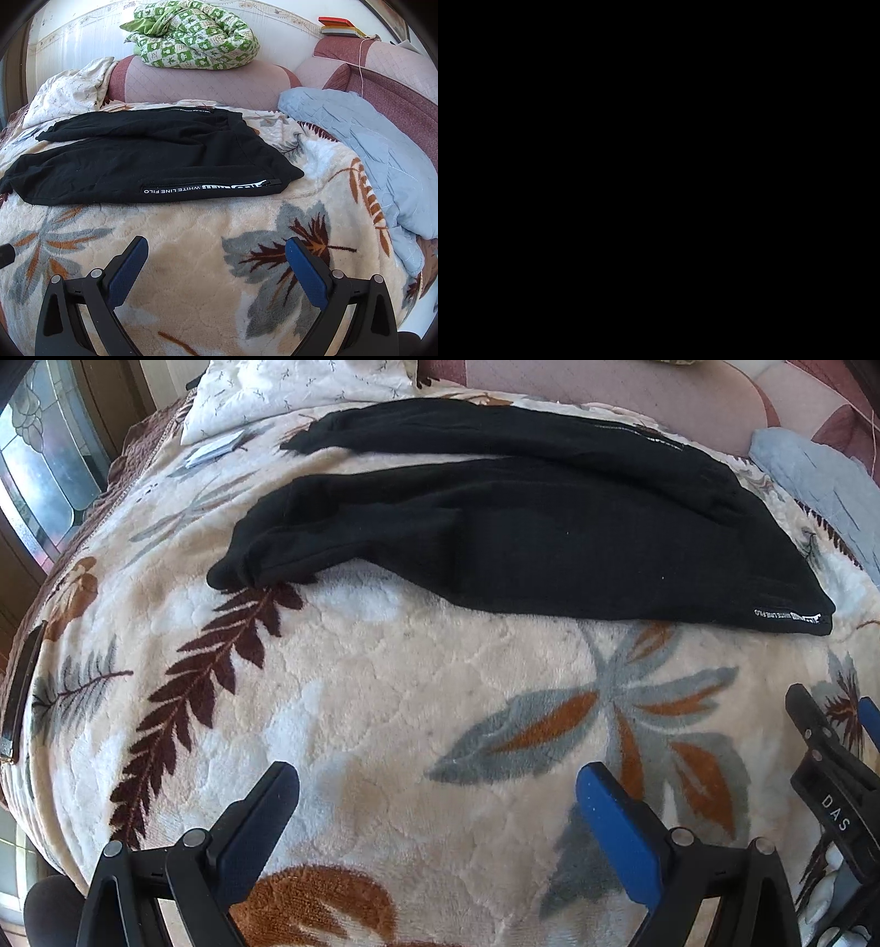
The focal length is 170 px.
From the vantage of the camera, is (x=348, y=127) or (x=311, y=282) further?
(x=348, y=127)

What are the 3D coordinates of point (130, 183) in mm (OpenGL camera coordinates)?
(-86, 5, -152)

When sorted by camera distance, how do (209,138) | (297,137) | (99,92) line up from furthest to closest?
(99,92), (297,137), (209,138)

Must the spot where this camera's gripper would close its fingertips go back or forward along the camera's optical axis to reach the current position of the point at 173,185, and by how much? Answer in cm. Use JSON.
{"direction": "forward", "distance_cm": 3.1}

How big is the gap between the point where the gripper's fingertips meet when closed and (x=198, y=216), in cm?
3.2

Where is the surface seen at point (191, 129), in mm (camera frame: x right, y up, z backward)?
(-39, 93, -254)

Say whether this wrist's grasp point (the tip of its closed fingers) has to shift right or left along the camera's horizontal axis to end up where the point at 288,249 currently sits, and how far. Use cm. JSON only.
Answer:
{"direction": "right", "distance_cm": 5.1}

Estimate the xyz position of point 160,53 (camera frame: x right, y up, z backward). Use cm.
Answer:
(-17.9, 43.1, -38.7)

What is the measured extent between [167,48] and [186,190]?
0.517m

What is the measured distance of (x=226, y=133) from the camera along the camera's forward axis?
244 mm

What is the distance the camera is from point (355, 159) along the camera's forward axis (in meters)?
0.177

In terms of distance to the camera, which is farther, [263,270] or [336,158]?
[336,158]

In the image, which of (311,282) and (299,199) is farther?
(299,199)

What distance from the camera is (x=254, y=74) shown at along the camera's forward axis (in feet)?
1.621

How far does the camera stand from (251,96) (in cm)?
52.9

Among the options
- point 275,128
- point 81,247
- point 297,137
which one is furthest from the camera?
point 275,128

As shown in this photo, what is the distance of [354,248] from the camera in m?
0.123

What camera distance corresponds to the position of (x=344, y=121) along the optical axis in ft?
0.890

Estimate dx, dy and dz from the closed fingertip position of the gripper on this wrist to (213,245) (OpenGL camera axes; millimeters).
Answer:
(-4, -11, -4)

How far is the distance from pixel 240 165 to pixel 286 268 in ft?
0.453

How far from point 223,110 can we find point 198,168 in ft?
0.863

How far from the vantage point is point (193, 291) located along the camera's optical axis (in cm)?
10.2

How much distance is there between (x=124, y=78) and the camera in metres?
0.439

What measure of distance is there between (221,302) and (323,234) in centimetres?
13.3

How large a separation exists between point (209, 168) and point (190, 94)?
1.462 ft

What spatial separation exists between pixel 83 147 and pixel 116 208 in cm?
16.4

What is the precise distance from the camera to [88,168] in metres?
0.173
